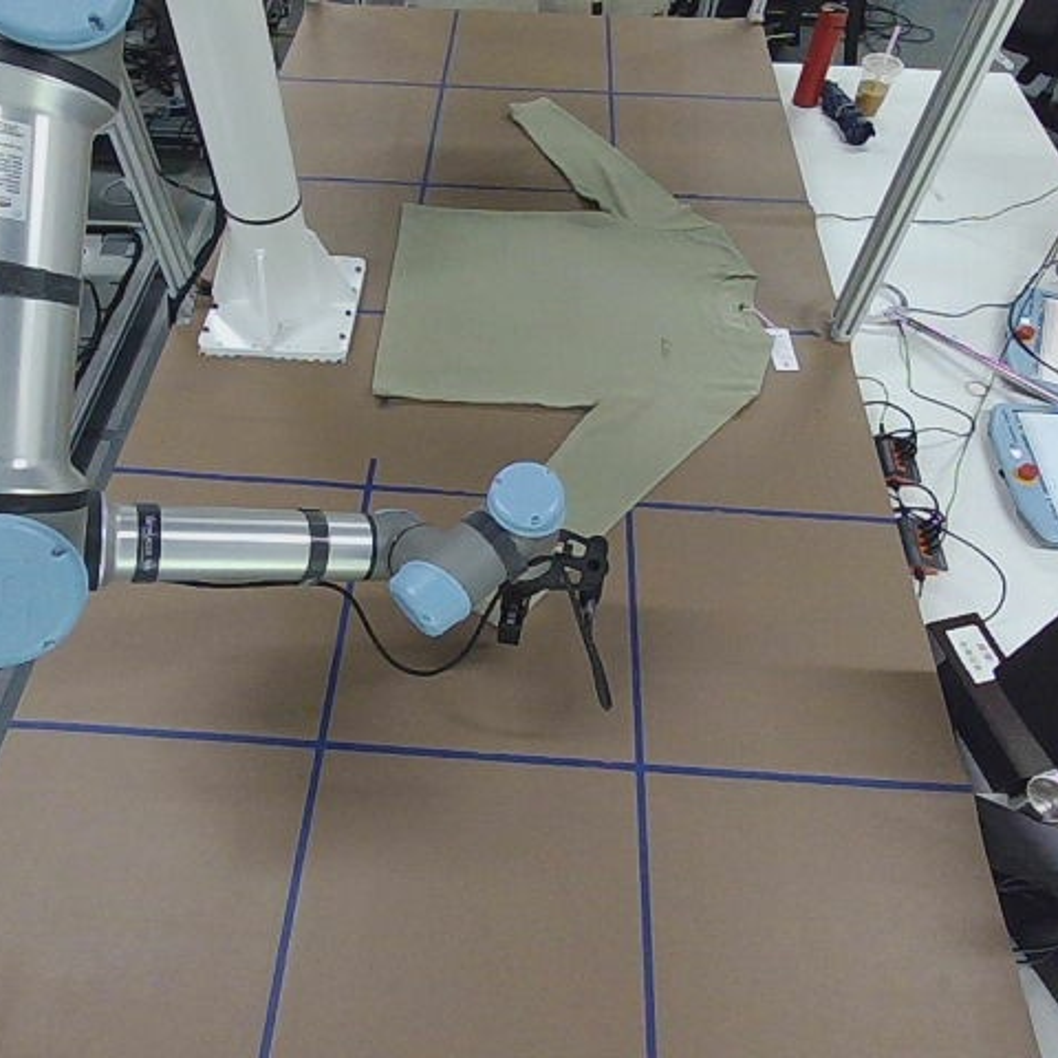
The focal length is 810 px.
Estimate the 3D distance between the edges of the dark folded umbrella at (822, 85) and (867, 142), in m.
0.231
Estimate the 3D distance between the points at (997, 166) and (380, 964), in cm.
217.6
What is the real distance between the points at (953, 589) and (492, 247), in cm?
100.7
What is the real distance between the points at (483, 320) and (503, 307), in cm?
5.5
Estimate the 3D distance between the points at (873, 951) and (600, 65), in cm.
194.7
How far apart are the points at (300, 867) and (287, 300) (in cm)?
91.0
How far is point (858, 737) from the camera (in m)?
1.029
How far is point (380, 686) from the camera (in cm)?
106.6
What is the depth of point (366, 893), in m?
0.924
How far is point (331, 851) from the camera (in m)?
0.950
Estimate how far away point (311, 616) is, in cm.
112.4
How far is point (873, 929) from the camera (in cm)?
90.4
